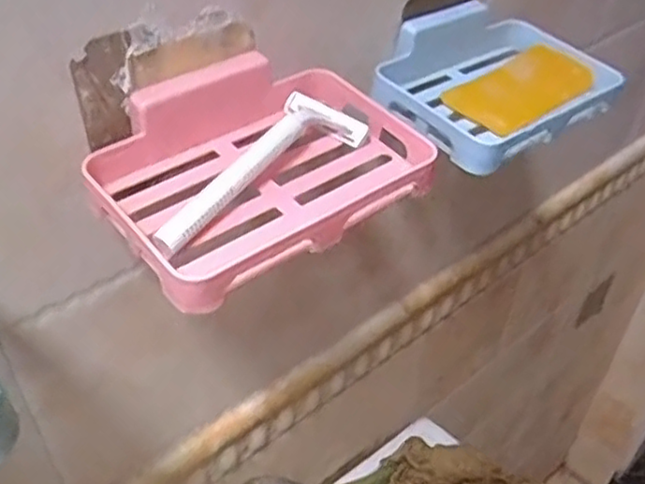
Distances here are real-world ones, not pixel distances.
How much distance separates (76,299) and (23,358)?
0.033 meters

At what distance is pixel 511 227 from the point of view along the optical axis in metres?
0.579

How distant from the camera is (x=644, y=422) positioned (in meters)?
1.217

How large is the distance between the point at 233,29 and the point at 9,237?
121 millimetres

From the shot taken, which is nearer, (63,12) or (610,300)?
(63,12)

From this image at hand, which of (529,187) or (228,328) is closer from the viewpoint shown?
(228,328)

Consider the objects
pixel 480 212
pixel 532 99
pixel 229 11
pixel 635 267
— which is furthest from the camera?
pixel 635 267

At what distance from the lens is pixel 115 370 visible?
0.347m

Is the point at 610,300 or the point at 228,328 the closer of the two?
the point at 228,328

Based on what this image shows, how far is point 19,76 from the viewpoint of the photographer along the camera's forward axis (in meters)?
0.234

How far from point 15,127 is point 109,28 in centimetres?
4.8

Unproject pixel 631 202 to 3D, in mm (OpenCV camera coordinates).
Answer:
(459, -58, 1013)

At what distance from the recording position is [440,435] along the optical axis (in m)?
0.637

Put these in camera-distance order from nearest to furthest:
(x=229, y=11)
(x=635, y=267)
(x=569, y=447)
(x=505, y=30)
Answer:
(x=229, y=11), (x=505, y=30), (x=635, y=267), (x=569, y=447)

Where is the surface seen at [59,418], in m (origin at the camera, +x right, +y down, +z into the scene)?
(-0.128, 0.086, 0.332)

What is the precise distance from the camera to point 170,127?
0.274m

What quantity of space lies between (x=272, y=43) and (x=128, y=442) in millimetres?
235

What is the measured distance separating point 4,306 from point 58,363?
45mm

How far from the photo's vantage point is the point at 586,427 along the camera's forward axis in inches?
51.04

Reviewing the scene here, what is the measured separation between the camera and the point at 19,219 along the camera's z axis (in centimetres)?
26.3

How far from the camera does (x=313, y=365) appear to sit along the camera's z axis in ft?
1.545

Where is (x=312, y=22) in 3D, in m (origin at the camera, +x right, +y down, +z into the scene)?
(-0.005, -0.098, 0.305)

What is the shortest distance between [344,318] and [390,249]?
0.190ft
